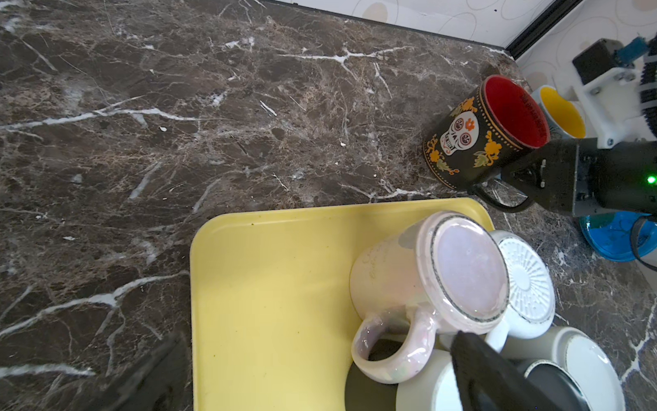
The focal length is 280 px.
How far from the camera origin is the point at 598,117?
0.267m

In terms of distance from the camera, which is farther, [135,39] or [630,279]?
[630,279]

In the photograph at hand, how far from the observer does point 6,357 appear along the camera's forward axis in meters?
0.184

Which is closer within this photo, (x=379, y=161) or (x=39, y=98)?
(x=39, y=98)

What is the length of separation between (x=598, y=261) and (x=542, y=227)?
123 millimetres

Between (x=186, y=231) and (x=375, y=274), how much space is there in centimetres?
17.6

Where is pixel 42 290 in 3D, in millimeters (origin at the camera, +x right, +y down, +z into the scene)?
(-212, 59, 202)

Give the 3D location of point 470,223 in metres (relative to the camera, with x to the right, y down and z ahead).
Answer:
(0.111, 0.013, 0.221)

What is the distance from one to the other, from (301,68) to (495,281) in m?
0.333

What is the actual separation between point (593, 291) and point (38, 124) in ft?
2.393

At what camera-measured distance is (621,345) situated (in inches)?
16.66

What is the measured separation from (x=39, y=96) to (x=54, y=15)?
10.2 cm

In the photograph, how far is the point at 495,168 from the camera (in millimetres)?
354

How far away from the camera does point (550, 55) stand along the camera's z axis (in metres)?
0.660

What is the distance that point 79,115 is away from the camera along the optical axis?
25.3 cm

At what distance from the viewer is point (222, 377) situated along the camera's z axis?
223 millimetres

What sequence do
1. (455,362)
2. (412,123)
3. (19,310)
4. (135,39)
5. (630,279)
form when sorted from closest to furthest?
(455,362)
(19,310)
(135,39)
(412,123)
(630,279)

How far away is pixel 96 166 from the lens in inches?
9.59

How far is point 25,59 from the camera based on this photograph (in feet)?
0.827

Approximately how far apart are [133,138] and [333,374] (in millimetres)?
282

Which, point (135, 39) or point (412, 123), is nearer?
point (135, 39)

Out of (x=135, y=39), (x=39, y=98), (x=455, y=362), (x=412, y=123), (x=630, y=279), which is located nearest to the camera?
(x=455, y=362)

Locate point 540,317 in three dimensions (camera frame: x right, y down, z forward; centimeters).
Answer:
(19.0, 9.3, 25.6)
